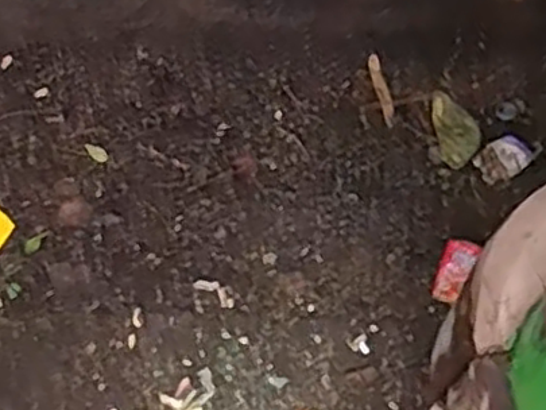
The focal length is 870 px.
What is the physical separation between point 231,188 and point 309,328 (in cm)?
26.3

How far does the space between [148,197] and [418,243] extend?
0.446 meters

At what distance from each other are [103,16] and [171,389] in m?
0.621

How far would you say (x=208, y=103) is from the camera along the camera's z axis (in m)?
1.514

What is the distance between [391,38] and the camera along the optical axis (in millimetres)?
1547

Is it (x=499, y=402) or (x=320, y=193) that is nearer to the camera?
(x=499, y=402)

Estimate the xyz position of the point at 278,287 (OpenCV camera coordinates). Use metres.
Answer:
(0.007, 0.131, 1.408)

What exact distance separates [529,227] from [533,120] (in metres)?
0.995

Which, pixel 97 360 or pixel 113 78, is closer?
pixel 97 360

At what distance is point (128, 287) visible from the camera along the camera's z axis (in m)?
1.368

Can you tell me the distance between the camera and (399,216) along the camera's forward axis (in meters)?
1.471

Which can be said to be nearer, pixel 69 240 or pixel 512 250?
pixel 512 250

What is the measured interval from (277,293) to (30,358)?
39.8 cm

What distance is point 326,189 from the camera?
1480 millimetres

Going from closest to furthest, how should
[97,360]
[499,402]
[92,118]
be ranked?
[499,402] → [97,360] → [92,118]

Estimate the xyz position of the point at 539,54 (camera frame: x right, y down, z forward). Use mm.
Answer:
(485, -277, 1644)

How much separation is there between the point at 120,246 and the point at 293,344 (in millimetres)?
314

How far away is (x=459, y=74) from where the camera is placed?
159.3cm

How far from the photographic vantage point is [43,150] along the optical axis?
144.0cm

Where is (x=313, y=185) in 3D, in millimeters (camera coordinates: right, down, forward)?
(66, -34, 1480)

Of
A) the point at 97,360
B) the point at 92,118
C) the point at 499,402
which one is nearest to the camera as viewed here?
the point at 499,402

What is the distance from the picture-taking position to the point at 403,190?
149.2 centimetres

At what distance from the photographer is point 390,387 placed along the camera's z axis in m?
1.365
